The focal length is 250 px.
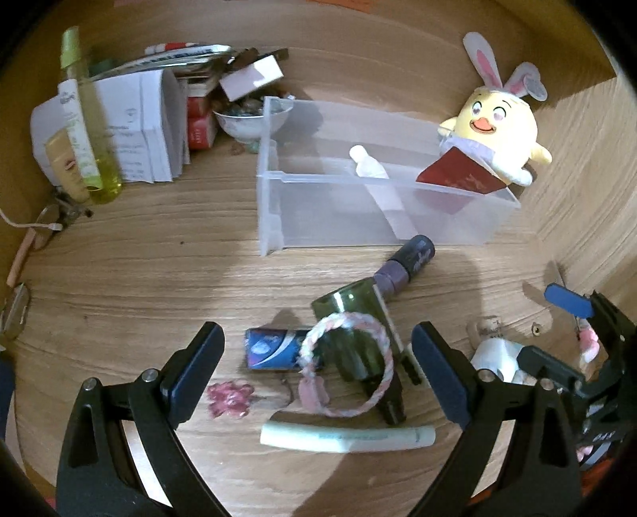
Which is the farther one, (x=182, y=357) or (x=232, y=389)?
(x=232, y=389)

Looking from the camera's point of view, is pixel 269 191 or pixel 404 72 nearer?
pixel 269 191

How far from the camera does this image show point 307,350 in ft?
0.407

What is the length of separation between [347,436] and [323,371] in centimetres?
4.7

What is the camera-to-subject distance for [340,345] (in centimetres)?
12.1

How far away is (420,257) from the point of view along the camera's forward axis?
0.606ft

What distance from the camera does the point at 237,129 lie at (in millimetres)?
255

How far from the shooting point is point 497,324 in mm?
172

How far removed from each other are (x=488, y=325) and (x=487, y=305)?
0.034 metres

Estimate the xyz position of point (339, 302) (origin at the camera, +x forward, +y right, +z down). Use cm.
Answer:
(12.7, 1.1, 2.3)

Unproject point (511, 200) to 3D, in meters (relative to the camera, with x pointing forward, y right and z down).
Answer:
(0.197, 0.208, -0.061)

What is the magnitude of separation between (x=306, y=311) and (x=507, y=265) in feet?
0.823

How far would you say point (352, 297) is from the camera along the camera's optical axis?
0.126m

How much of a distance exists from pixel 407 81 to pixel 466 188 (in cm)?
26.3

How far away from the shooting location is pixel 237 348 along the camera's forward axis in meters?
0.146

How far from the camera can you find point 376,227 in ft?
0.635

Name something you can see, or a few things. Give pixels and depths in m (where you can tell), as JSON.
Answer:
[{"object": "braided pink ring", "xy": [346, 374]}, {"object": "red pouch", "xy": [458, 175], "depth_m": 0.177}, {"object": "clear bin", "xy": [458, 227]}, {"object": "dark green bottle", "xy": [353, 351], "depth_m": 0.117}]

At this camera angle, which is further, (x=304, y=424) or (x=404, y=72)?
(x=404, y=72)
